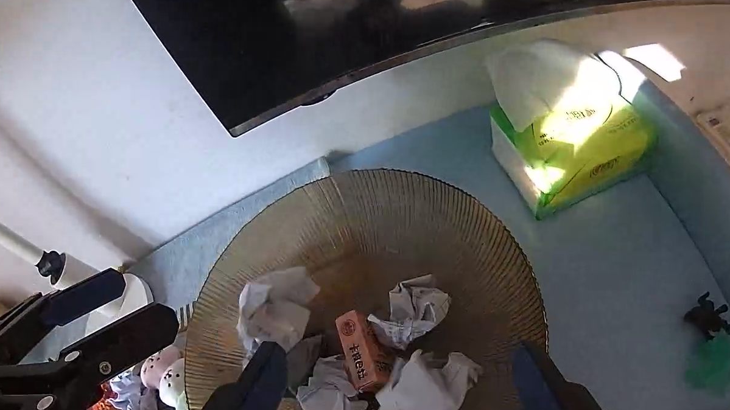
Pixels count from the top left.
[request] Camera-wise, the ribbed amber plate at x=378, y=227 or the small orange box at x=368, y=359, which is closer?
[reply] the small orange box
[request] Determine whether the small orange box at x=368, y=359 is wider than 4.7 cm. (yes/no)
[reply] no
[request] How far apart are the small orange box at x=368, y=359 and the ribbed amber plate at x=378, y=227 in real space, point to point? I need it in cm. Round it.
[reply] about 11 cm
